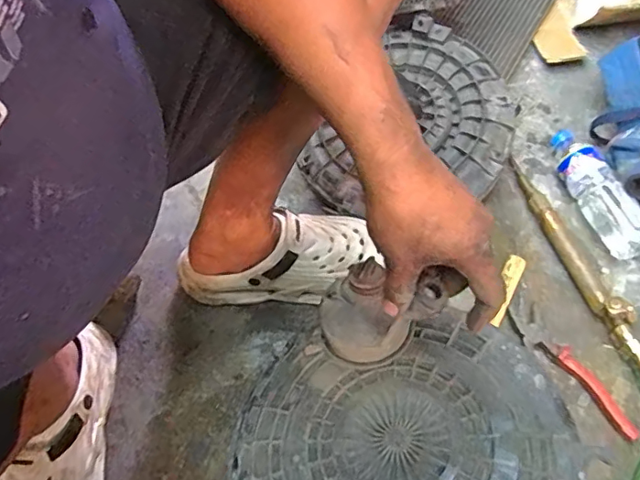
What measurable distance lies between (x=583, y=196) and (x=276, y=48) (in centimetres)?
58.3

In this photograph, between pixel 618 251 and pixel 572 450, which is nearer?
pixel 572 450

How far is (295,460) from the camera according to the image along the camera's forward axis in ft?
1.52

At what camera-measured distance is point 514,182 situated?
80.3 cm

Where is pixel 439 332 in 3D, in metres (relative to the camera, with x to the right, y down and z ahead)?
(0.120, 0.092, 0.521)

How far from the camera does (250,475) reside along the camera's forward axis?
46.4 centimetres

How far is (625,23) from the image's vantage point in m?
0.87

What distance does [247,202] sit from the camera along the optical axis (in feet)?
2.01

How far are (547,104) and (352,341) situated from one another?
60.0 centimetres

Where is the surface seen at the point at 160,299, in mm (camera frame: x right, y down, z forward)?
(-221, 82, 751)

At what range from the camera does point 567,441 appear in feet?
1.42

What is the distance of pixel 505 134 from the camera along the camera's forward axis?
76.0 centimetres

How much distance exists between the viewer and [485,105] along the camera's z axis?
2.512 feet

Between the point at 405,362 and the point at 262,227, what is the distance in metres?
0.25

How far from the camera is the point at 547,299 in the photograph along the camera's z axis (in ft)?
2.32

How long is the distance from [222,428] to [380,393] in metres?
0.26

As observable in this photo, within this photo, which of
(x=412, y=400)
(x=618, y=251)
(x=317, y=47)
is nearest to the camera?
(x=317, y=47)

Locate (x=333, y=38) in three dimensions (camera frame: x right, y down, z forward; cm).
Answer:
(0.9, -13.0, 33.9)

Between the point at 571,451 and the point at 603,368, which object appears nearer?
the point at 571,451

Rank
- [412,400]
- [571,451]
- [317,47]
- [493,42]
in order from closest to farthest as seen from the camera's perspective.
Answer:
[317,47]
[571,451]
[412,400]
[493,42]

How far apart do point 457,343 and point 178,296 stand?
410mm

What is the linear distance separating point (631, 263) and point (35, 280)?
0.72 meters

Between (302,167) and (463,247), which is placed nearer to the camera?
(463,247)
